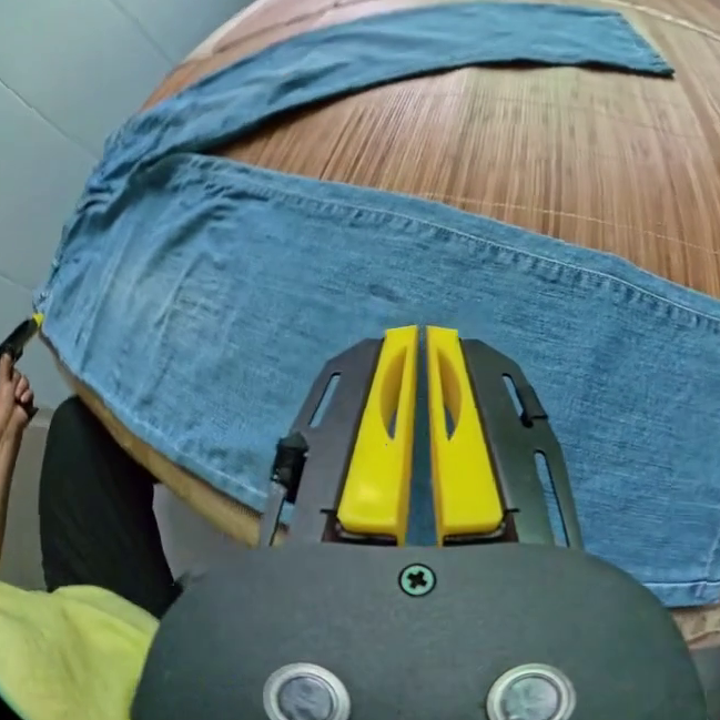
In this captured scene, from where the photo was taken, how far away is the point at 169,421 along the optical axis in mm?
280

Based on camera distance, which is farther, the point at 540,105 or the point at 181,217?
the point at 181,217

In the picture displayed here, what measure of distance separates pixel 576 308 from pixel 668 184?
0.516 ft

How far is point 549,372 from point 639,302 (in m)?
0.083

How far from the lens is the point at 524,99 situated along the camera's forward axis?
20.6 centimetres

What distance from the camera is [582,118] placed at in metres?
0.180

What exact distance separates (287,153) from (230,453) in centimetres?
29.9

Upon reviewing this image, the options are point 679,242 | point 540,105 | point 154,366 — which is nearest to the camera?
point 679,242

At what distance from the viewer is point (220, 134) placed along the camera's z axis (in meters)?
0.343

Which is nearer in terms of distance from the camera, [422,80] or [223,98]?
[422,80]

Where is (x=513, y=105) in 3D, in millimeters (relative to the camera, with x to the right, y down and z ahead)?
(134, -242, 209)

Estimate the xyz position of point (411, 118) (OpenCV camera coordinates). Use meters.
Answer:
(0.040, -0.234, 0.244)

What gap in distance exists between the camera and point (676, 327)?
0.136 meters

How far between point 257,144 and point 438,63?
0.766 ft

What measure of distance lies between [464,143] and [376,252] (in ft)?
0.424

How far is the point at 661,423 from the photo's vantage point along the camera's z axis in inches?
5.21

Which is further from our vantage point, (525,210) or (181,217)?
(181,217)

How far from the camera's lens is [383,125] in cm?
25.4

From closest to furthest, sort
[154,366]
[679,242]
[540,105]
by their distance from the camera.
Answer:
1. [679,242]
2. [540,105]
3. [154,366]

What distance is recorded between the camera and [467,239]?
20.2 centimetres

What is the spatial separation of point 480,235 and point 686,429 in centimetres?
19.9

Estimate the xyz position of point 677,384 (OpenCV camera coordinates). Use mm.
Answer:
(201, 20, 131)

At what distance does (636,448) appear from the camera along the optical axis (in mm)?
137
